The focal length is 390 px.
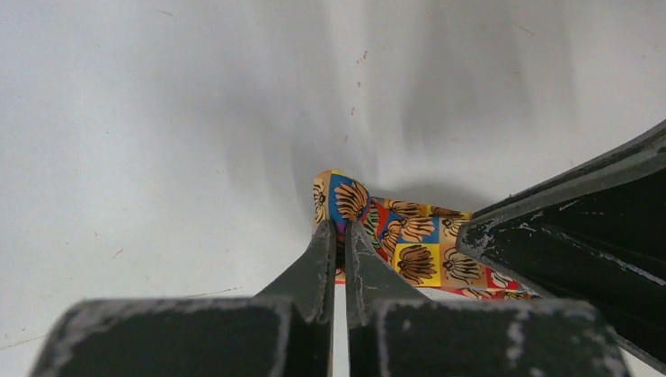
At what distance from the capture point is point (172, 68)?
0.194m

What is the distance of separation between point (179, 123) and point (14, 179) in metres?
0.078

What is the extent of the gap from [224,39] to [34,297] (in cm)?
15.1

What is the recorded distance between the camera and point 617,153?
127 millimetres

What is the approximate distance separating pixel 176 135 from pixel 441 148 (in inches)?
5.36

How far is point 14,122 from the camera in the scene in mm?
186

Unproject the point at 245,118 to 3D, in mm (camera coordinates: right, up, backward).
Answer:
(-44, 35, -196)

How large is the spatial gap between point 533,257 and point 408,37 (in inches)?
5.28

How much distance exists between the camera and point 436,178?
20.4 cm

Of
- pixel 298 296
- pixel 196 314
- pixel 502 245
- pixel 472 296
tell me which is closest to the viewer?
pixel 196 314

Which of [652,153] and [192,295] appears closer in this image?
[652,153]

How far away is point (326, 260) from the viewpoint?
0.101m

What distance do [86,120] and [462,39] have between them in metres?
0.199

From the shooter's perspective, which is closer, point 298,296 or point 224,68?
point 298,296

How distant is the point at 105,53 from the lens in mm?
192

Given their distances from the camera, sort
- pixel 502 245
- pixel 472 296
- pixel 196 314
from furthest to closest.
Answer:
pixel 472 296 > pixel 502 245 > pixel 196 314

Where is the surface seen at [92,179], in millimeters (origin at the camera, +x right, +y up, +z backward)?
(-114, 5, -187)

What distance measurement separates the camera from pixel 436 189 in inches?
8.02

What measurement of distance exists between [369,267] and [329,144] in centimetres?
11.3

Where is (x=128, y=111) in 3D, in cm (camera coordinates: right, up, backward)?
(-10.0, 3.7, -19.1)

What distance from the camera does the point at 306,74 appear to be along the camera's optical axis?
201 millimetres

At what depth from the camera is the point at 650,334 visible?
111 millimetres

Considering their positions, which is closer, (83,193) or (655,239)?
(655,239)
